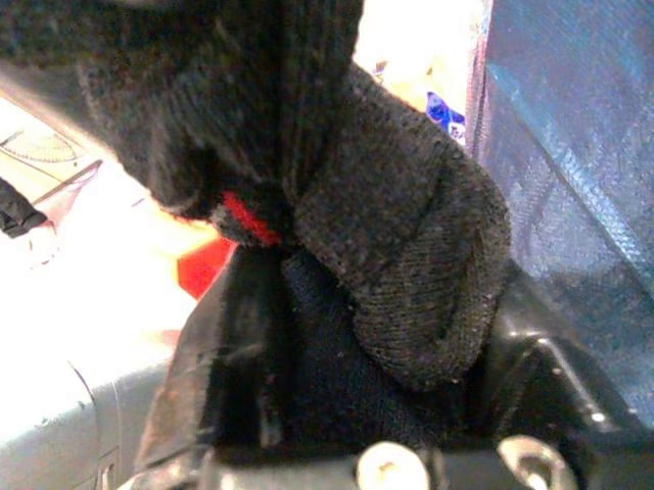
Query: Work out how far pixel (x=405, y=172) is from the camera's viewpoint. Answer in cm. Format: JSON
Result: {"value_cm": 5.9}
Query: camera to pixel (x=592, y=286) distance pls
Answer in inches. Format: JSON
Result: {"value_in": 10.9}
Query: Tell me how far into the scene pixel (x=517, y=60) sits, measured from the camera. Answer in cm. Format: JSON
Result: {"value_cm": 25.6}
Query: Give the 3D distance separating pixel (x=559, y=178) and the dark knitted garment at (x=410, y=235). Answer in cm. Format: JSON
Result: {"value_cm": 25.4}
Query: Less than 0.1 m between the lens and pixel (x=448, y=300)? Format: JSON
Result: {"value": true}
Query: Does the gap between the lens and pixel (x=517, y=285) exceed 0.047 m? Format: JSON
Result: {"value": true}
